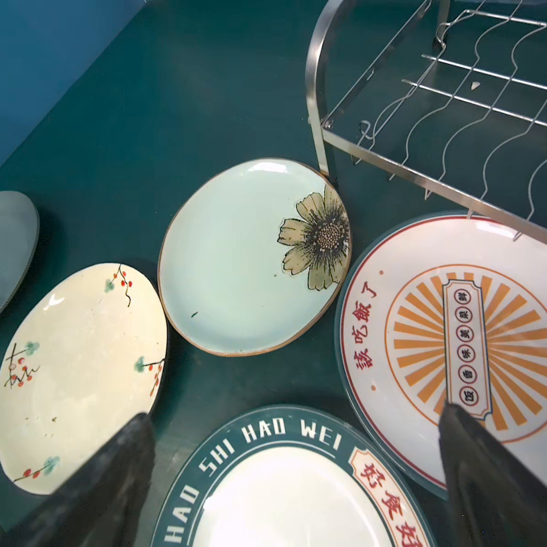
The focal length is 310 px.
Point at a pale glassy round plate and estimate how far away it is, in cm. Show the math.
Location: (256, 249)
Edges: (181, 333), (327, 182)
Size in the image = √((327 − 181)² + (333 − 182)²) = 210 px
True size ≈ 19.8 cm
Depth = focal length × true size ÷ size in the image = 310 × 19.8 ÷ 210 = 29.2 cm
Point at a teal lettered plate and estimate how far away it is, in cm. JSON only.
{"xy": [283, 479], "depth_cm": 23.0}
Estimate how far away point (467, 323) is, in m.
0.245
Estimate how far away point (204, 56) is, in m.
0.500
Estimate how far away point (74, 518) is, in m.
0.061
